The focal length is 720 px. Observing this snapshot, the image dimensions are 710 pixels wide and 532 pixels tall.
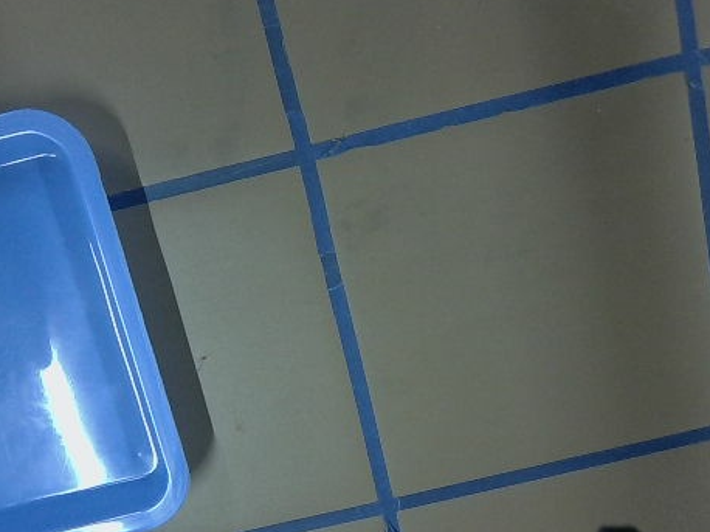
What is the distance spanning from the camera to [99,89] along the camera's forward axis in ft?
1.401

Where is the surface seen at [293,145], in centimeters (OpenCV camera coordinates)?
(-3.7, -7.3, 43.9)

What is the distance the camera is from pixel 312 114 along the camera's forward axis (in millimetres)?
437

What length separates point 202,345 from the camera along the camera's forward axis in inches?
18.02

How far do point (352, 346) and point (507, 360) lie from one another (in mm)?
101

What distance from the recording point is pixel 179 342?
45.6cm

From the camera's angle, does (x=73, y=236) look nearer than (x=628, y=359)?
Yes

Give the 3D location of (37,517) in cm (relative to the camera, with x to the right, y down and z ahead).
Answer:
(-20.9, 16.6, 46.2)

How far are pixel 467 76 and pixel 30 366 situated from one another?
0.328 meters

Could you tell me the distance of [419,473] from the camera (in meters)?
0.482

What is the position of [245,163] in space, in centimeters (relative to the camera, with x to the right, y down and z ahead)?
(-6.7, -6.2, 44.0)

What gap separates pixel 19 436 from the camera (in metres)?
0.460

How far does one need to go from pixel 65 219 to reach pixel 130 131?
6.8 centimetres

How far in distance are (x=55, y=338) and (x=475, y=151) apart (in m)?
0.289

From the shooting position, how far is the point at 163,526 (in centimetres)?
47.8

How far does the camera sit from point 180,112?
0.432 m

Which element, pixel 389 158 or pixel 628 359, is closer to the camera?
pixel 389 158

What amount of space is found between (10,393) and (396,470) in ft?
0.846

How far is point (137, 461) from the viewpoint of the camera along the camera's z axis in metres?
0.468

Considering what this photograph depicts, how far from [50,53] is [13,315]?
0.163 meters
